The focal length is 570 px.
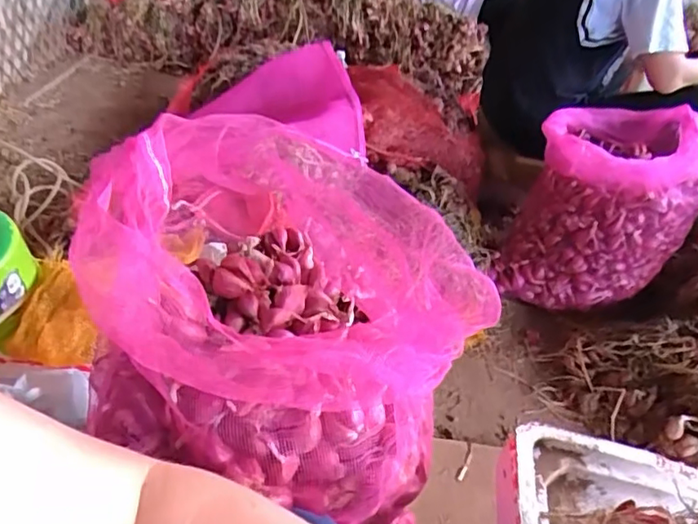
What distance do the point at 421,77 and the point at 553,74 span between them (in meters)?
0.38

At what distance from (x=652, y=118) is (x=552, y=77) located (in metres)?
0.25

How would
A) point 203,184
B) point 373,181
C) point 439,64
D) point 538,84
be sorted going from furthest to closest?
1. point 439,64
2. point 538,84
3. point 373,181
4. point 203,184

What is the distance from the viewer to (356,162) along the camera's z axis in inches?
50.40

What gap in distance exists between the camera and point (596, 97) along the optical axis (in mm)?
1510

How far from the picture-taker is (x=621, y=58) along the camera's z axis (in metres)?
1.46

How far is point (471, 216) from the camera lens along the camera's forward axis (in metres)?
1.38

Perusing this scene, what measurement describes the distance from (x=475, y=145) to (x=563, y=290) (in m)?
0.47

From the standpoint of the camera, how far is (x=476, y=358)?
1.16 m

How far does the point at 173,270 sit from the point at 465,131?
1.22 m

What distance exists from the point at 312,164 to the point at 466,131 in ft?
1.65

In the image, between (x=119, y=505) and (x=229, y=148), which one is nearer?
(x=119, y=505)

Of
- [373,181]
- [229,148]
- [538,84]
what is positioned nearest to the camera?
[229,148]

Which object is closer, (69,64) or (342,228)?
(342,228)

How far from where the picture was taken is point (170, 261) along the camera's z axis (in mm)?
410

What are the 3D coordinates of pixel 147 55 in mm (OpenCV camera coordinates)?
(-650, -666, 1861)

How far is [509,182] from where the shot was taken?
1499 mm

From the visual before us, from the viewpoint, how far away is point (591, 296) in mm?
1202

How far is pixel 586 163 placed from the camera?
3.810 feet

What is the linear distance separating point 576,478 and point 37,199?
1298 millimetres

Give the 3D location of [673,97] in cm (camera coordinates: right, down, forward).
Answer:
(77.3, -39.1, 136.0)

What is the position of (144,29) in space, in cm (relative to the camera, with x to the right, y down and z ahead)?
(-64.3, -73.1, 181.1)

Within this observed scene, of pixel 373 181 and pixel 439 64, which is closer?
pixel 373 181
